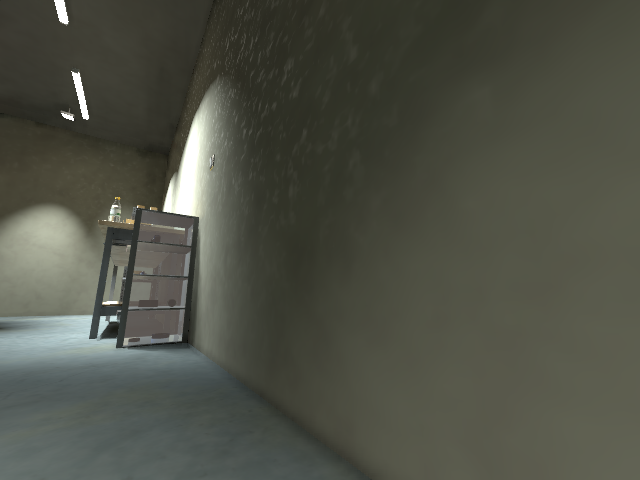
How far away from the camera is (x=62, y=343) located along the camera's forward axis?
1.79m

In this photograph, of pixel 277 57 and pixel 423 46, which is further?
pixel 277 57

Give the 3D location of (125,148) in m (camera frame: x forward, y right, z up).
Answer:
(5.473, -3.903, 1.836)

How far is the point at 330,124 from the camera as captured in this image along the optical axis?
69.4 centimetres

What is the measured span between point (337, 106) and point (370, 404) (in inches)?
25.69

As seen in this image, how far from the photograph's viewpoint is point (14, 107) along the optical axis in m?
4.41

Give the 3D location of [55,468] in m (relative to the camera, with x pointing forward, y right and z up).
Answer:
(0.485, -0.471, -0.407)

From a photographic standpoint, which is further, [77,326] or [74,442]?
[77,326]

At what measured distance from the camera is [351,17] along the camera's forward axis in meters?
0.67

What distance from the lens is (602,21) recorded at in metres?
0.28

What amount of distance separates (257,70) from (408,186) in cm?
114.7

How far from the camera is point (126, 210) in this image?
208.91 inches

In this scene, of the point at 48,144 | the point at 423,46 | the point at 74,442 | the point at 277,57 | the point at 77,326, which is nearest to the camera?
the point at 423,46

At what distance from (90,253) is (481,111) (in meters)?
6.27

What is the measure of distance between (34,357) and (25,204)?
4806mm

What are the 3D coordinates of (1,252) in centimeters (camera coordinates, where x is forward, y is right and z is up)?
(427.5, -499.3, -19.6)

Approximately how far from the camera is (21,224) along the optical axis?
4453 mm

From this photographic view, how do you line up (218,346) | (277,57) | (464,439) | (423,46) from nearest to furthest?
(464,439) → (423,46) → (277,57) → (218,346)

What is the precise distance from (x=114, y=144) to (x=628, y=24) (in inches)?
272.40

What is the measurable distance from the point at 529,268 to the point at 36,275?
641.4 centimetres

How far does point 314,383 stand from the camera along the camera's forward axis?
620mm

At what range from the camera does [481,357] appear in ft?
1.12

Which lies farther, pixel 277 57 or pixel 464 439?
pixel 277 57
